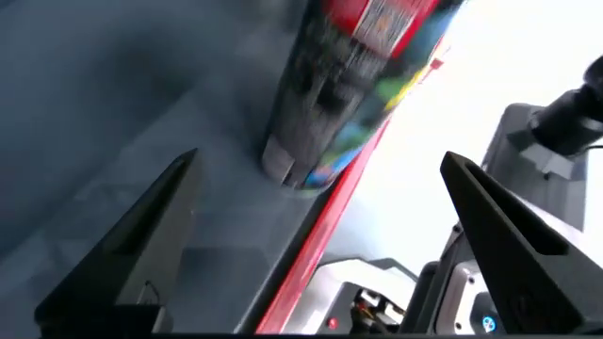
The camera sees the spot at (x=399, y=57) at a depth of 4.9 inches.
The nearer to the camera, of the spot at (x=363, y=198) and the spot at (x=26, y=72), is the spot at (x=26, y=72).
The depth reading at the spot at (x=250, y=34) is 11.5 inches.
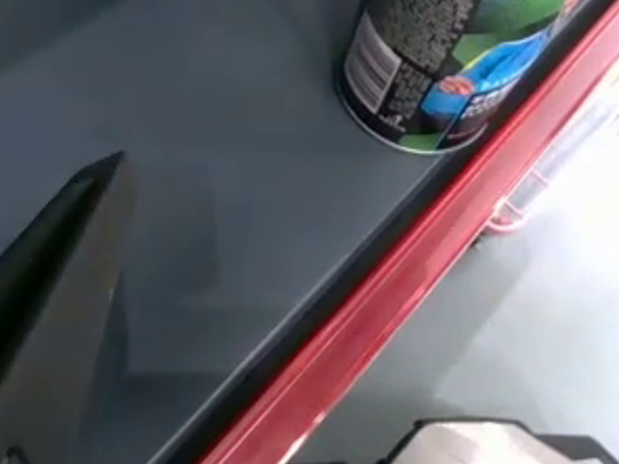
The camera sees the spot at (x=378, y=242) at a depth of 9.9 inches.
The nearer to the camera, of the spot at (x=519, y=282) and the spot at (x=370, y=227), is the spot at (x=370, y=227).
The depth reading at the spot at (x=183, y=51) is 10.6 inches.
